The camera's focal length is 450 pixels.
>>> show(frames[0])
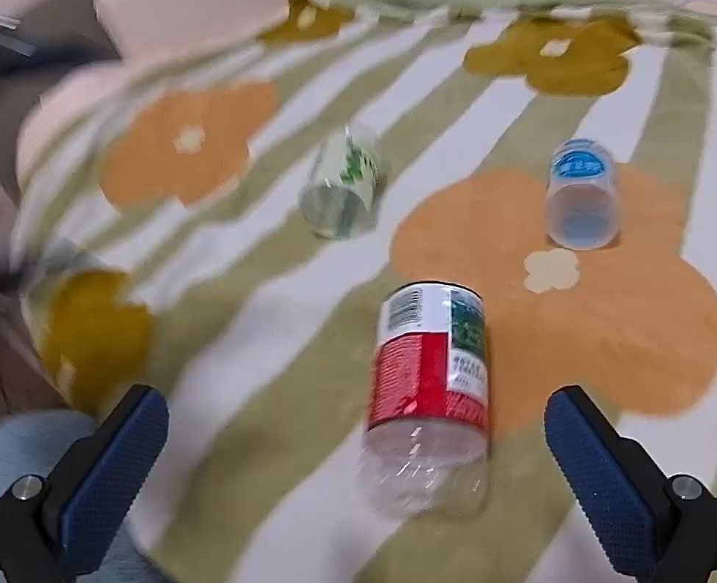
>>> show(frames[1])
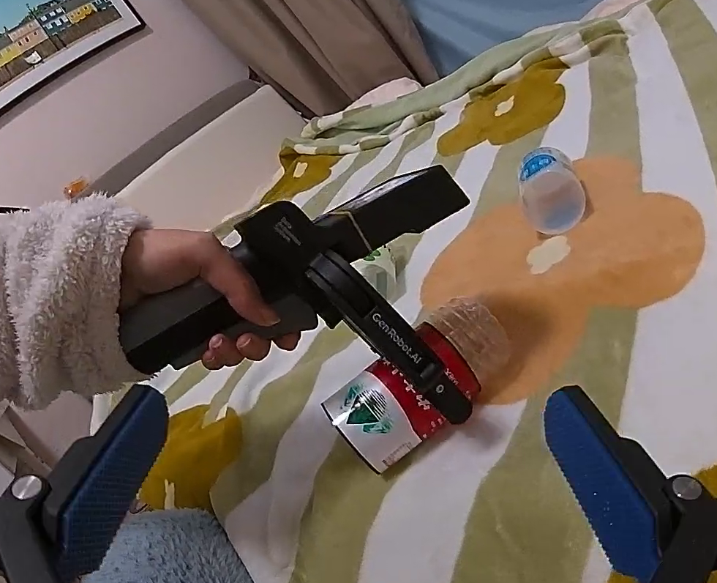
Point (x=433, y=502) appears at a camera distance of 24.8 cm.
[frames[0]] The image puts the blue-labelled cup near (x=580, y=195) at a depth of 28.6 cm.
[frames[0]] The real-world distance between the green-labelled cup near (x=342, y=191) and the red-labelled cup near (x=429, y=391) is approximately 20.2 cm.
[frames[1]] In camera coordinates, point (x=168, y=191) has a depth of 110.2 cm.
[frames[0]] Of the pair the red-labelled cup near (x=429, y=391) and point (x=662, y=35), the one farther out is point (x=662, y=35).
